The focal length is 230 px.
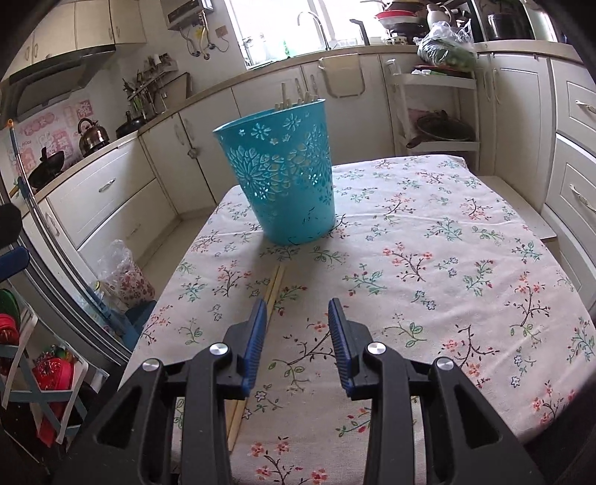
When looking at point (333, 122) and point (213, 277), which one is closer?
point (213, 277)

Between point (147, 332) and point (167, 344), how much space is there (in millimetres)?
43

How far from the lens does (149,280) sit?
110.4 cm

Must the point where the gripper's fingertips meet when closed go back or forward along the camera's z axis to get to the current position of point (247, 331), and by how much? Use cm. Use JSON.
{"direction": "back", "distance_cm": 3.7}

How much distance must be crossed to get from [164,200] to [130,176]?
332 millimetres

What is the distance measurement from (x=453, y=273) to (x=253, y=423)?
218mm

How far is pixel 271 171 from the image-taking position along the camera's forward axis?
0.219 m

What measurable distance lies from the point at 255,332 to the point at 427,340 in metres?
0.135

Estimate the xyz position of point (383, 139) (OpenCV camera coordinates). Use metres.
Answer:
(0.426, -0.553, 0.991)

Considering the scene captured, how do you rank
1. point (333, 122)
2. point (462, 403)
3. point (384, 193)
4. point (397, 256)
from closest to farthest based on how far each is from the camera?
point (462, 403) → point (397, 256) → point (384, 193) → point (333, 122)

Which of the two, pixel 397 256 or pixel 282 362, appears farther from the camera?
pixel 397 256

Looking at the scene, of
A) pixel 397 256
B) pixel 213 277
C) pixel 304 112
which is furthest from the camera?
pixel 213 277

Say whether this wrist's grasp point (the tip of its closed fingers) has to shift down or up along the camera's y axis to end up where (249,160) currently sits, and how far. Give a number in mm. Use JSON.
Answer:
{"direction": "up", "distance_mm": 126}

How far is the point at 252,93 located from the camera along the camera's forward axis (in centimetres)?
94.0

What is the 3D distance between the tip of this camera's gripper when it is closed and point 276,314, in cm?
8.7

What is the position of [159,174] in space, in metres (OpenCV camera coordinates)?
(-0.962, -0.522, 1.313)

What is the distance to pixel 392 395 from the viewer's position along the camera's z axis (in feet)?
0.176

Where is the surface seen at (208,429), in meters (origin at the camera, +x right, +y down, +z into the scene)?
(-0.023, 0.046, 0.042)

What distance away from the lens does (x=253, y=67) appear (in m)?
1.230

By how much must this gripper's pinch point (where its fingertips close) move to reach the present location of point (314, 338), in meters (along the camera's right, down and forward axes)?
(0.013, 0.037, 0.051)

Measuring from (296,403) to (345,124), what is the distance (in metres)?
1.135

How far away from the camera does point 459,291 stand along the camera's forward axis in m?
0.169

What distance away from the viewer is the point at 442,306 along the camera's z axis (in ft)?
0.543

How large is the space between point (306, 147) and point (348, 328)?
0.181 m

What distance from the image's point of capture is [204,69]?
4.036ft

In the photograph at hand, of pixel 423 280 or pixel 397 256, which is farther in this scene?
pixel 397 256

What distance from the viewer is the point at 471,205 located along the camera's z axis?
25.5 cm
